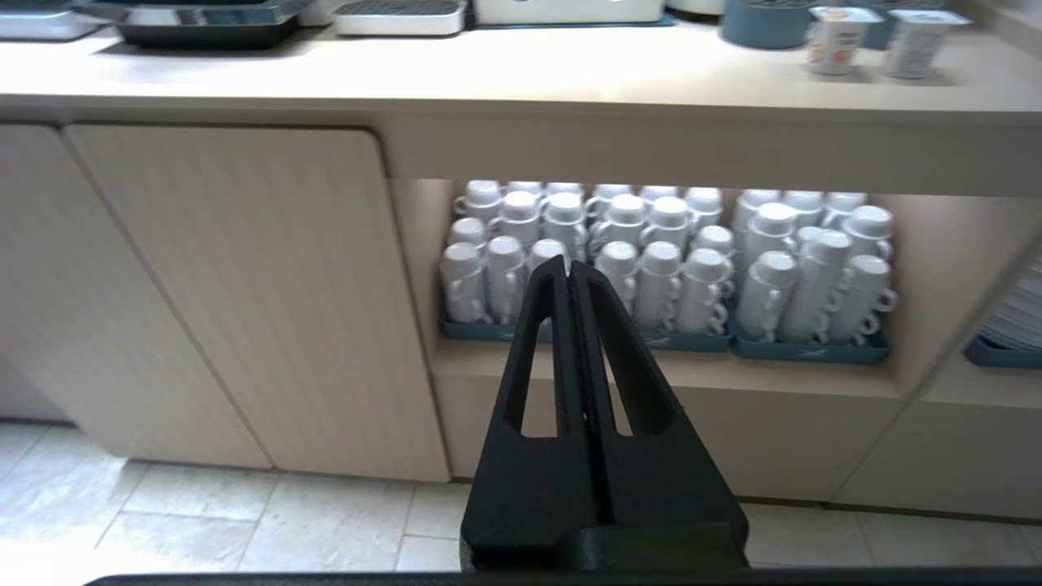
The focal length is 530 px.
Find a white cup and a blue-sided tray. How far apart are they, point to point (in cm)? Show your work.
White cup: at (505, 253), depth ≈ 90.6 cm
Blue-sided tray: at (986, 355), depth ≈ 92.5 cm
Difference in the image plane ≈ 86.1 cm
Depth difference = 92.5 − 90.6 = 1.9 cm
Distance = √(difference in the image plane² + depth difference²) = √(86.1² + 1.9²) = 86.1 cm
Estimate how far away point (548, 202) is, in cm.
96.5
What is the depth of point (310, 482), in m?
1.213
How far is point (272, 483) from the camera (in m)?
1.213
